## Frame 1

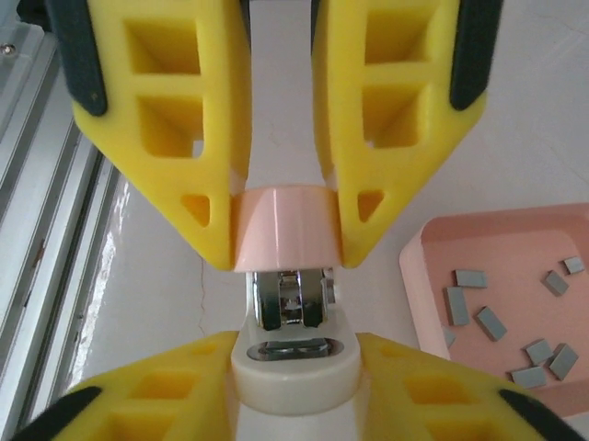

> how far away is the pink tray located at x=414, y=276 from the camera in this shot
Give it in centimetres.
24.1 centimeters.
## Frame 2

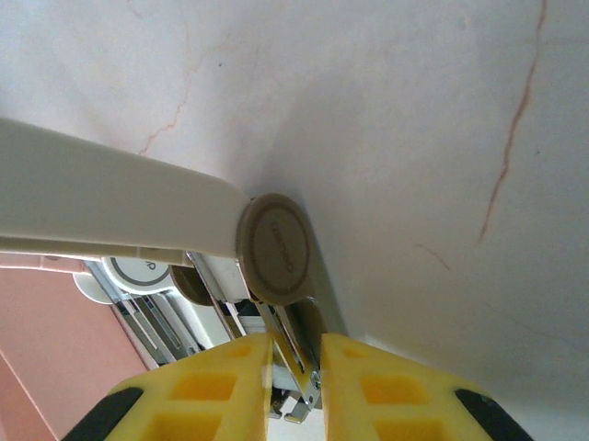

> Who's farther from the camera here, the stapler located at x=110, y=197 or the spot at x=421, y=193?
The spot at x=421, y=193, by depth.
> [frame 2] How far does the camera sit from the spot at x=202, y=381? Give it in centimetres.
The depth is 7.1 centimeters.
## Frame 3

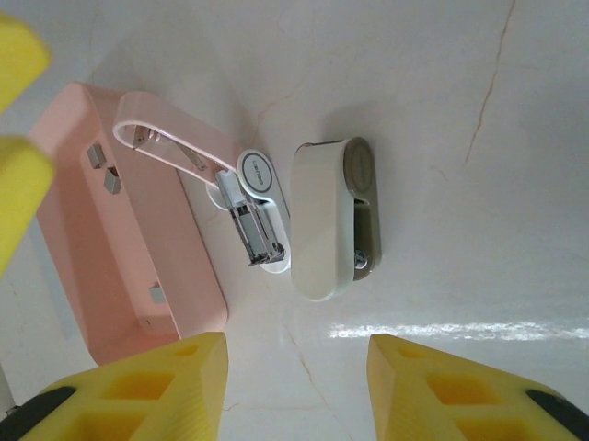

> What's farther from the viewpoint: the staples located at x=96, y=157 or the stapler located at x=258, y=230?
The staples are the more distant one.
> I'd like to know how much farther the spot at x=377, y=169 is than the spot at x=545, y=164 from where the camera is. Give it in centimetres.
The spot at x=377, y=169 is farther by 3.5 centimeters.
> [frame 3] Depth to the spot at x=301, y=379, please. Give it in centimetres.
The depth is 21.6 centimeters.
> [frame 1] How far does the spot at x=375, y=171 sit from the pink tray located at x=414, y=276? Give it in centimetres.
Somewhere around 19.6 centimeters.
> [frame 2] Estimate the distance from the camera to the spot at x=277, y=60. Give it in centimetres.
The depth is 8.1 centimeters.
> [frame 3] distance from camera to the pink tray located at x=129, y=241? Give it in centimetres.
That's 28.8 centimeters.
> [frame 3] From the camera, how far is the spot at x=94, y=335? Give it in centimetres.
About 27.9 centimeters from the camera.
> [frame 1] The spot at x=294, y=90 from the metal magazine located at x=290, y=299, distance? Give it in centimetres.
26.4 centimeters
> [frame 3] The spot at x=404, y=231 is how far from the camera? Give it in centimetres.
16.0 centimeters, roughly.
